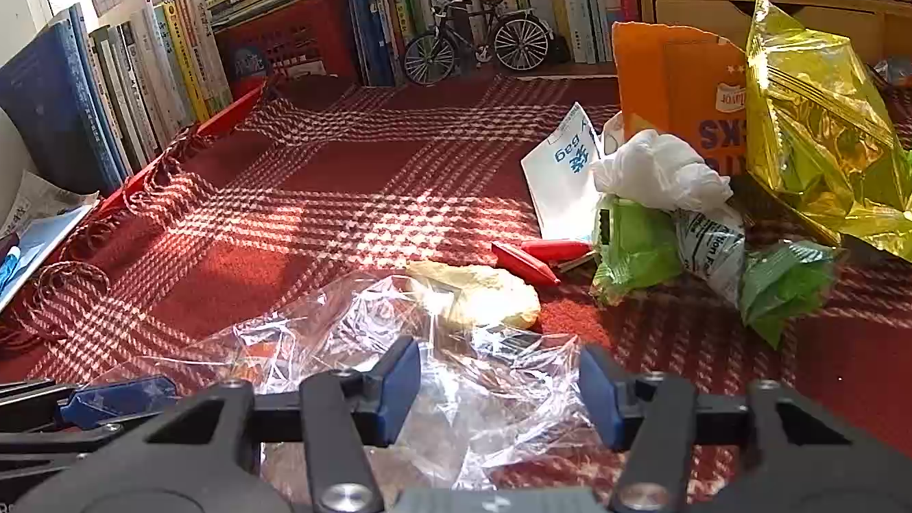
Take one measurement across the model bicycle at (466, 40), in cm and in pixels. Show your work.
Real size ≈ 16.2 cm
Edge pixels: (411, 40), (551, 40)
Apparent size = 551 - 411 = 140 px
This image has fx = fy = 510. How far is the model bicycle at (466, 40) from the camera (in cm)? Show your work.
Distance from the camera = focal length × real size / apparent size = 510 × 16.2 / 140 = 59.0 cm
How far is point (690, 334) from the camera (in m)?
0.223
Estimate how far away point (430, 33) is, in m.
0.562
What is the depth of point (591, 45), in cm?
55.9
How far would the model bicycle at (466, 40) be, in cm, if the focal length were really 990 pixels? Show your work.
Distance from the camera = focal length × real size / apparent size = 990 × 16.2 / 140 = 114.6 cm
